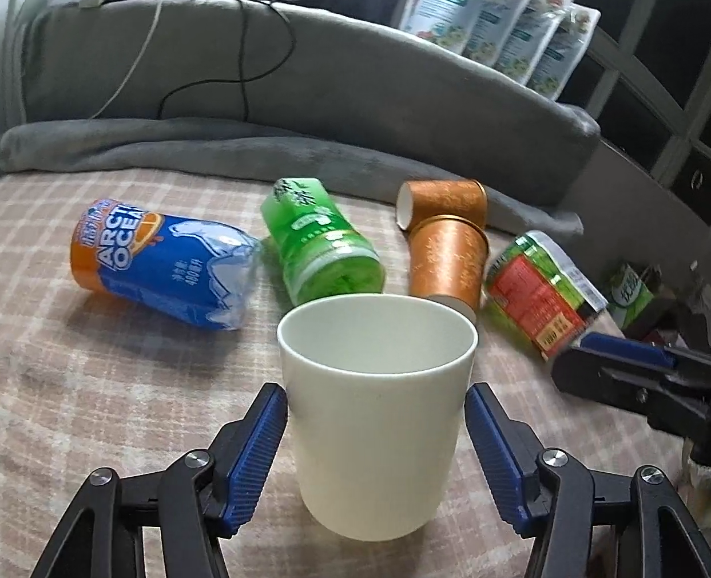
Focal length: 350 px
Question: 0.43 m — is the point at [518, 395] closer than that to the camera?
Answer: Yes.

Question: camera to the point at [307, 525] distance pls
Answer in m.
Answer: I'd estimate 0.145 m.

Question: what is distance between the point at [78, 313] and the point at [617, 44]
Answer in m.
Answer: It comes to 1.735 m.

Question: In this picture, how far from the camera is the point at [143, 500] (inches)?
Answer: The depth is 2.5 in.

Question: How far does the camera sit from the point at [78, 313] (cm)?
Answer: The camera is 18.6 cm from the point at [78, 313].

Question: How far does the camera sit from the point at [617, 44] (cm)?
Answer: 86.0 cm or so.

